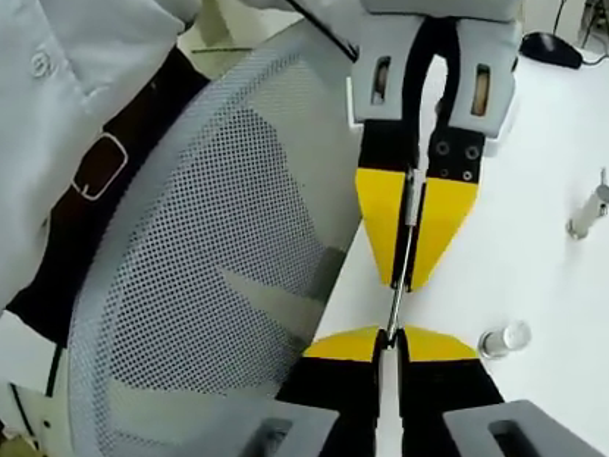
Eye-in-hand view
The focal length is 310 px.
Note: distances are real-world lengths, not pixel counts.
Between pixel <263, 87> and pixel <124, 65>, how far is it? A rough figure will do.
5 inches
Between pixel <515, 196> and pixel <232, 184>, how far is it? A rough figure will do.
10 inches
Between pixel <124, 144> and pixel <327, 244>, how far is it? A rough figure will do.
8 inches
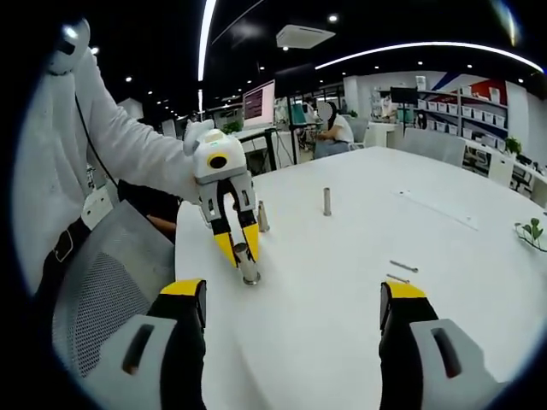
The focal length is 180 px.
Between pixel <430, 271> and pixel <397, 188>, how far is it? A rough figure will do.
13 inches
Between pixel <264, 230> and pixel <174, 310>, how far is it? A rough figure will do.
11 inches
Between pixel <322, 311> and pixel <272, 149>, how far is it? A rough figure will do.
38 inches
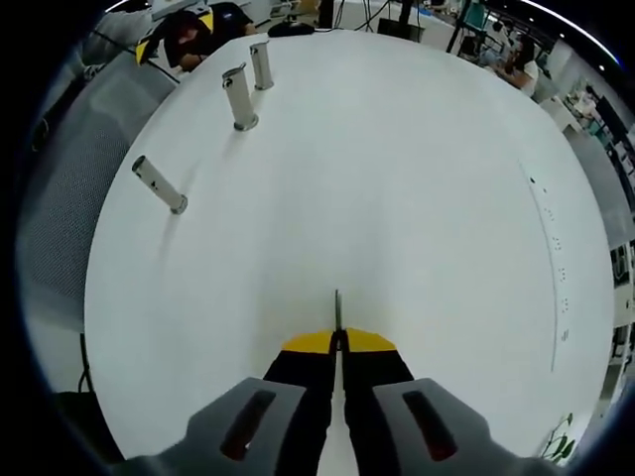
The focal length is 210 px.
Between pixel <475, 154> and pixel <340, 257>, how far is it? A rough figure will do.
8 inches
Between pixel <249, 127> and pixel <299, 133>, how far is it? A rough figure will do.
2 inches
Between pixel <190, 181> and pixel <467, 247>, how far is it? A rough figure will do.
10 inches
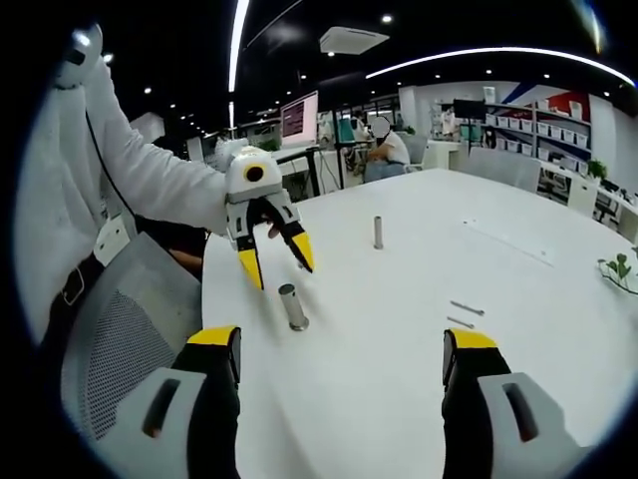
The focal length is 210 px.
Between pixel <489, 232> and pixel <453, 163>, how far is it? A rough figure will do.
153 inches
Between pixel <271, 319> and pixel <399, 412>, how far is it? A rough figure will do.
8 inches
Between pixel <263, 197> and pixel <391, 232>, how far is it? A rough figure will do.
11 inches
